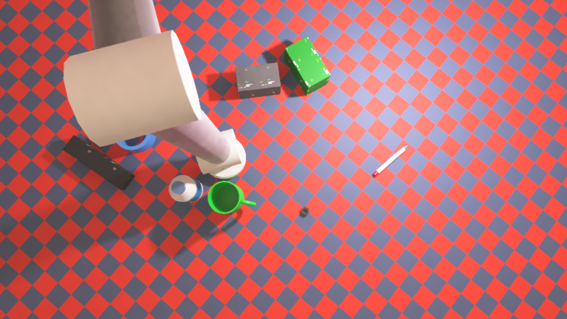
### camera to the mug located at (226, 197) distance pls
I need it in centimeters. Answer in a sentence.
The z-distance from the camera to the mug located at (226, 197) is 105.3 cm.

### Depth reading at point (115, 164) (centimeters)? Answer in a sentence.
The z-distance from the camera to point (115, 164) is 102.7 cm.

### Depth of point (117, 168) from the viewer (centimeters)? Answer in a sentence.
Point (117, 168) sits 102.6 cm from the camera.

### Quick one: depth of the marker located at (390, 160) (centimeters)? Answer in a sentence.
The scene depth at the marker located at (390, 160) is 106.7 cm.

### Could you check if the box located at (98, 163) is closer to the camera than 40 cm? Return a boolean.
False

